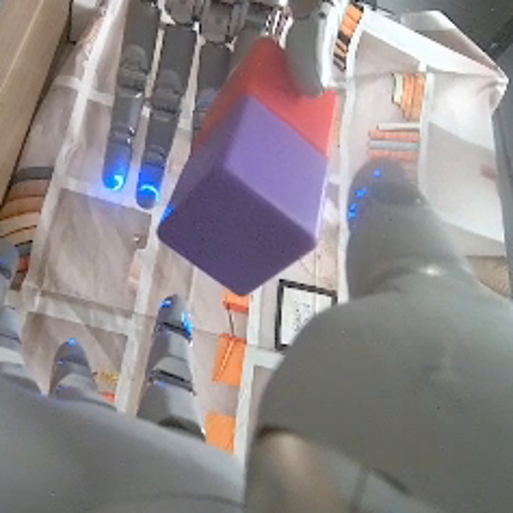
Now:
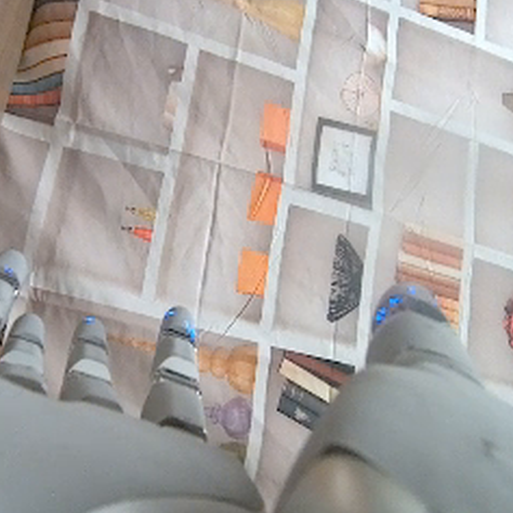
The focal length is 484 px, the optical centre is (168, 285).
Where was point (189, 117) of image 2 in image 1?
[153, 282]
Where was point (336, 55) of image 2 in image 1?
hidden
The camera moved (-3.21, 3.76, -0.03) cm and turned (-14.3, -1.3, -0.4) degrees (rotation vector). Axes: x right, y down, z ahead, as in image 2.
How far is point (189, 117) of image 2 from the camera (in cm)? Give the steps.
Same point in image 1: (153, 282)
Lens distortion: small, but non-square pixels can throw off triangulation
Estimated depth ≈ 64.2 cm
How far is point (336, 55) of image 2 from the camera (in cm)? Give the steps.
Same point in image 1: hidden, so can't triangulate
Estimated depth ≈ 70.5 cm
